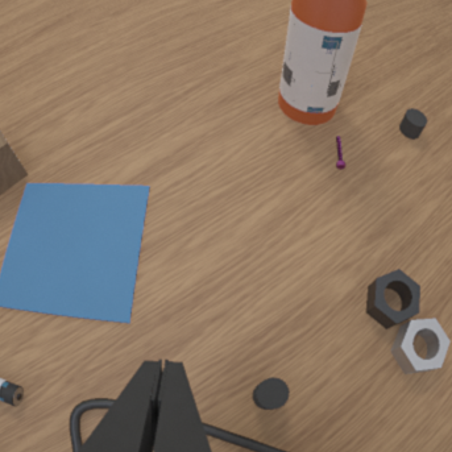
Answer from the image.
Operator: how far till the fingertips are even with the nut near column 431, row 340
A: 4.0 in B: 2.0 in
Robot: A
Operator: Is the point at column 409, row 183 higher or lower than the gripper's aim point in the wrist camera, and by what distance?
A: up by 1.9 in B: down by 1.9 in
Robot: A
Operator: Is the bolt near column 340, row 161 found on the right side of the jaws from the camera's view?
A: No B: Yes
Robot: B
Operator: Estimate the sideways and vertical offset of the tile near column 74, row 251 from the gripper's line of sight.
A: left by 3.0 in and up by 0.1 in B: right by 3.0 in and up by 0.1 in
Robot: A
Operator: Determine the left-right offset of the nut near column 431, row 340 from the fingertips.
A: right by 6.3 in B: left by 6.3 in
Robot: A
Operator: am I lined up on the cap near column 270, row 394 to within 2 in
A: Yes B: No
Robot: B
